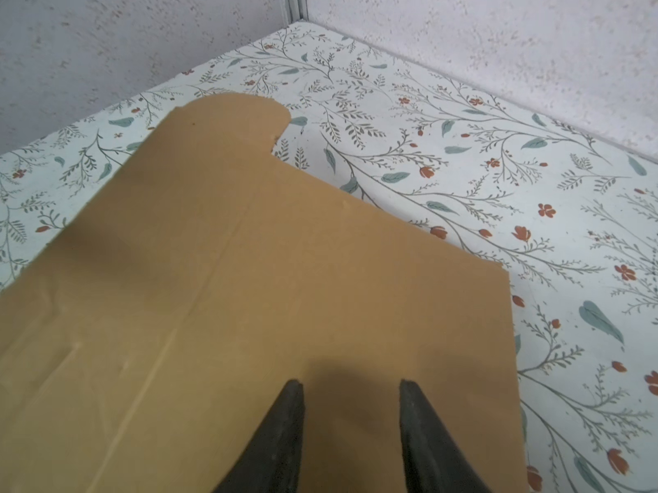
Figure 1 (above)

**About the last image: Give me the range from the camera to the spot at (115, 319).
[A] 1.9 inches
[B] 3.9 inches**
[B]

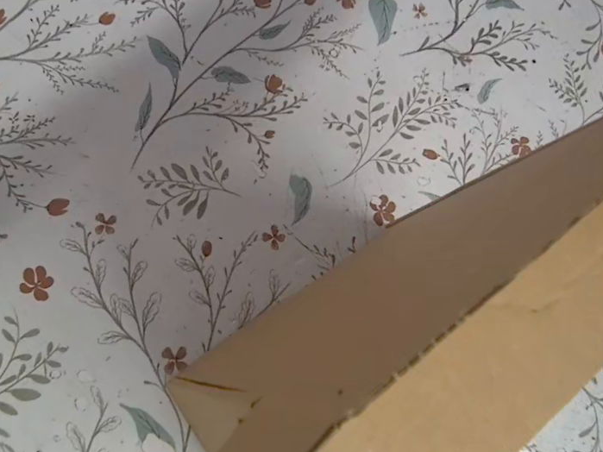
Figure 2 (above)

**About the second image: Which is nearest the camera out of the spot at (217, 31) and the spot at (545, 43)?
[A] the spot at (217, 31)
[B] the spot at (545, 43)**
[A]

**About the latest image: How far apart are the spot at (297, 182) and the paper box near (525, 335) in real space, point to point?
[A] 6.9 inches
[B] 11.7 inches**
[A]

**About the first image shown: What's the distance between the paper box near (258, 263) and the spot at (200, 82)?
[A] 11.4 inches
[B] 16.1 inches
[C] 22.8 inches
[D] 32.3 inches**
[B]

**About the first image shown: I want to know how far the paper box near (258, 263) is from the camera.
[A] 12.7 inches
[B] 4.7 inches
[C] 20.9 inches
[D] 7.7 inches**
[B]

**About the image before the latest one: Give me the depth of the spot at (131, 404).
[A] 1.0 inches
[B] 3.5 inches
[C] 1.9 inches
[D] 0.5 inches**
[B]

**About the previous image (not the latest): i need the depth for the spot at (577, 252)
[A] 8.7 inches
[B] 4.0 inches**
[A]

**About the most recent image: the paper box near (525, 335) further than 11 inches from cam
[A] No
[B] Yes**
[A]

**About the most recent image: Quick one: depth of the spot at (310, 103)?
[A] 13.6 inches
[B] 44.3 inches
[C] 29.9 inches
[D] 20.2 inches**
[A]

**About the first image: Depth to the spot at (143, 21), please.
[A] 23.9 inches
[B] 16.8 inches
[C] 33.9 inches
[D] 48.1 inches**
[B]

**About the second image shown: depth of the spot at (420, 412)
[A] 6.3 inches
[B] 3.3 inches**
[A]

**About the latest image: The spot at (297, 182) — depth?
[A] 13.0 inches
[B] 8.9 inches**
[A]

